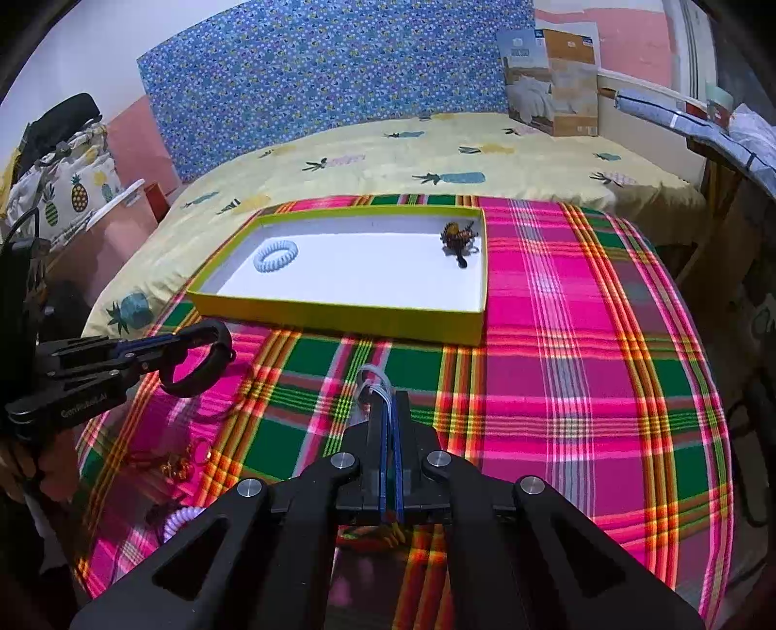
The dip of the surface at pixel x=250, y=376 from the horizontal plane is 0 degrees.
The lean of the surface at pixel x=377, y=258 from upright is 89 degrees.
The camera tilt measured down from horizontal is 46 degrees.
